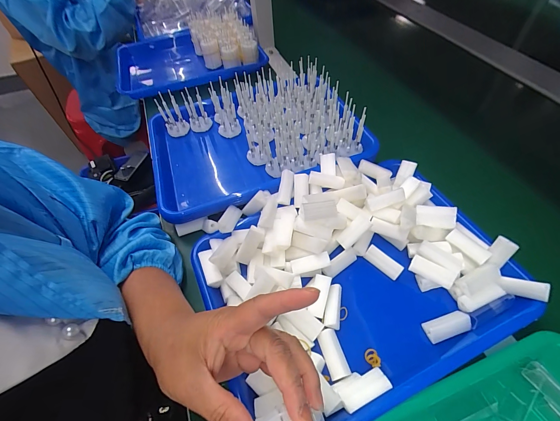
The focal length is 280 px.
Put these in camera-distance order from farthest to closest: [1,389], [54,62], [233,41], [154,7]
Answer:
1. [54,62]
2. [154,7]
3. [233,41]
4. [1,389]

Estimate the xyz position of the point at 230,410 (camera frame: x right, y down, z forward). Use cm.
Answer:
(-3.2, 12.9, 18.1)

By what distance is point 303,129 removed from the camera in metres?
0.477

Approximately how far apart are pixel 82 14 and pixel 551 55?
1834mm

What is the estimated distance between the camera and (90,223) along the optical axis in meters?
0.281

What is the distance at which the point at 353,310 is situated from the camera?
1.058ft

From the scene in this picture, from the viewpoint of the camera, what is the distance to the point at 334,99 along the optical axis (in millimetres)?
437

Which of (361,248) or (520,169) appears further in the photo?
(520,169)

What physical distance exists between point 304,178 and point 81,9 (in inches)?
31.02

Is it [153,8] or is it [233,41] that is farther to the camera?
[153,8]

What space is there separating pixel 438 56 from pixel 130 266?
1.045 metres

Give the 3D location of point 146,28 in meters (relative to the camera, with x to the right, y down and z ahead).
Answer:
(-0.345, -0.471, 0.728)

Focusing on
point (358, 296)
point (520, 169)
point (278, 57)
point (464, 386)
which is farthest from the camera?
point (520, 169)

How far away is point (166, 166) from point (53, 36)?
2.057ft

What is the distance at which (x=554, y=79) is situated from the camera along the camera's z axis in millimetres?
777

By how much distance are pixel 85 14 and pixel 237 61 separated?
1.513ft

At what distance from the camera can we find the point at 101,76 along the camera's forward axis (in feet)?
2.932

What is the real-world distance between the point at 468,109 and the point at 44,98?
177.8cm

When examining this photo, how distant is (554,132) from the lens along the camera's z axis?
46.09 inches

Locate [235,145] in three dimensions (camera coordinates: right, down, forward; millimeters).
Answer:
(-74, -108, 470)

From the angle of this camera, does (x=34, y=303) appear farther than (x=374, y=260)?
No

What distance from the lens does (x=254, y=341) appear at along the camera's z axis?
19.5cm

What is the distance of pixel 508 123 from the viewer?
118.2 centimetres
